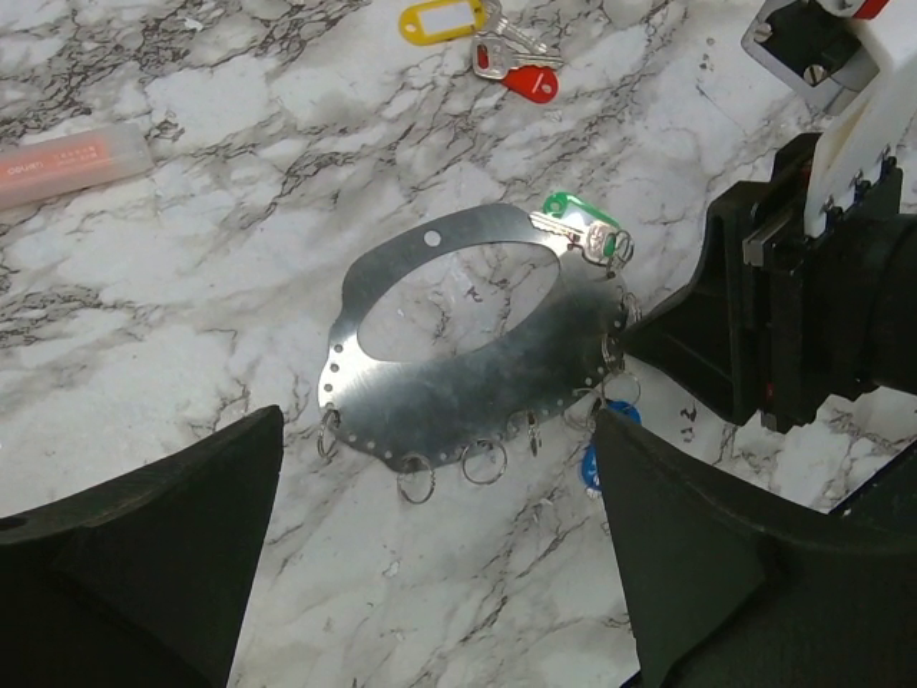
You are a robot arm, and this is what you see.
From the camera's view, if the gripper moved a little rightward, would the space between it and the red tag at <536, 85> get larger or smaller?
smaller
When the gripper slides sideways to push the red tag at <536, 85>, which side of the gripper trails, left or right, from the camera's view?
left
